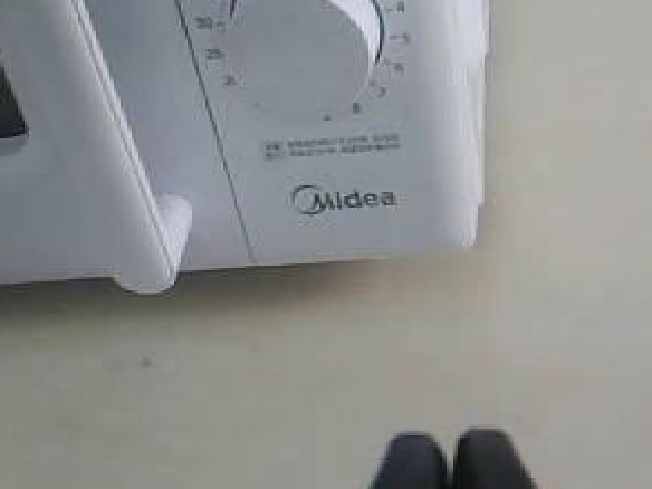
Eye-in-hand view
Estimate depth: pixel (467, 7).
37.6 centimetres
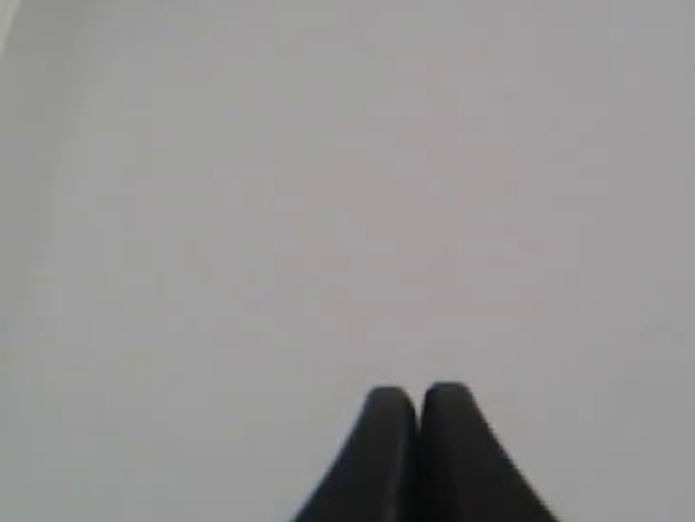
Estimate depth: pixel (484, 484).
9.0 centimetres
